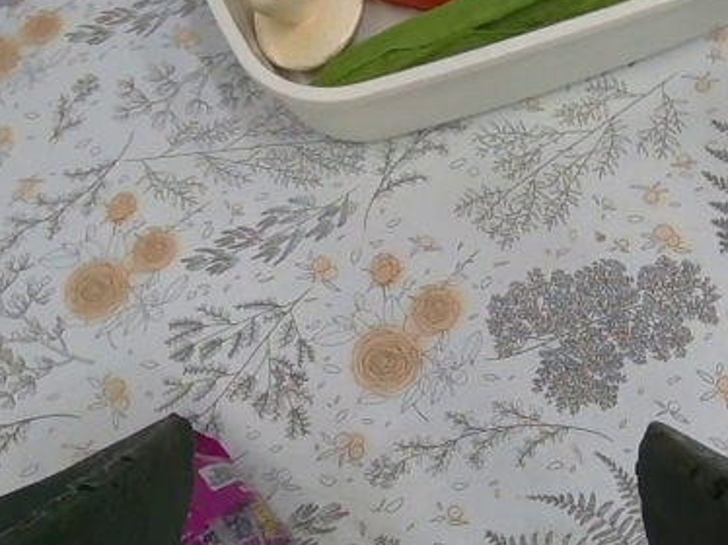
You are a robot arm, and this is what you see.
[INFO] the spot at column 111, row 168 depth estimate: 50.5 centimetres
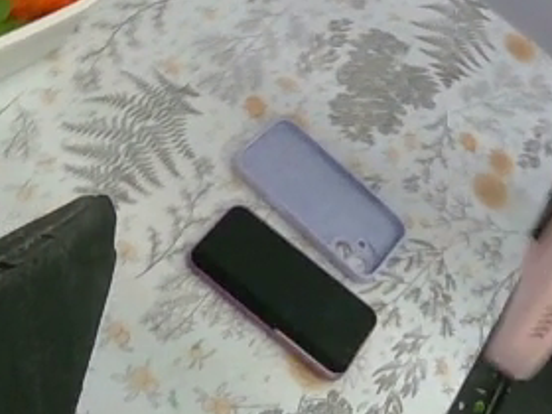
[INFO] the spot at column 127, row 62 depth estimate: 66.1 centimetres
